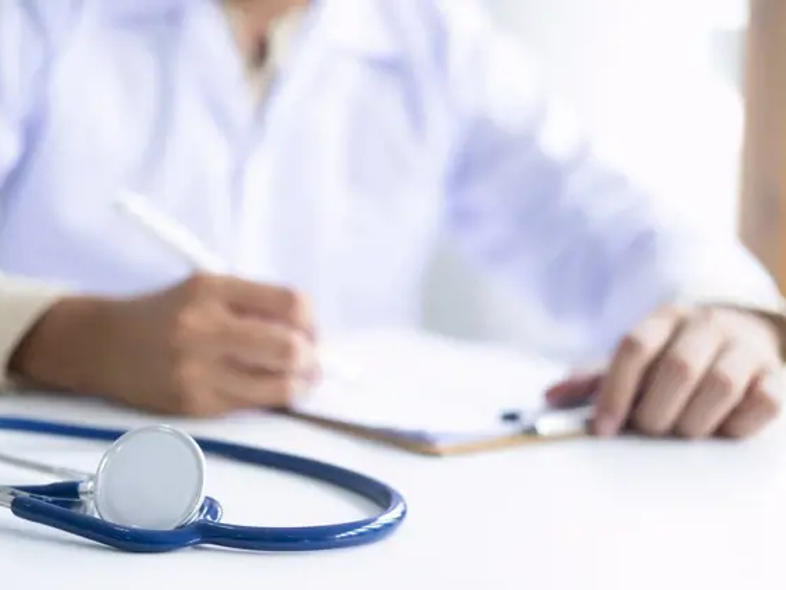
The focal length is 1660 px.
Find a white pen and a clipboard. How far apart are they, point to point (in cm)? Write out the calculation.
White pen: at (191, 251), depth ≈ 81.1 cm
Clipboard: at (438, 394), depth ≈ 81.0 cm
Gap across the image ≈ 14.0 cm
Depth gap = 81.1 - 81.0 = 0.1 cm
Total distance = √(gap across the image² + depth gap²) = √(14.0² + 0.1²) = 14.0 cm
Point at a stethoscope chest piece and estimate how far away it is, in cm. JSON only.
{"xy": [150, 479], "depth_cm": 56.2}
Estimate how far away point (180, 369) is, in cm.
75.7
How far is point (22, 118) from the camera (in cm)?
105.8
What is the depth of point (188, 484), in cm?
56.1
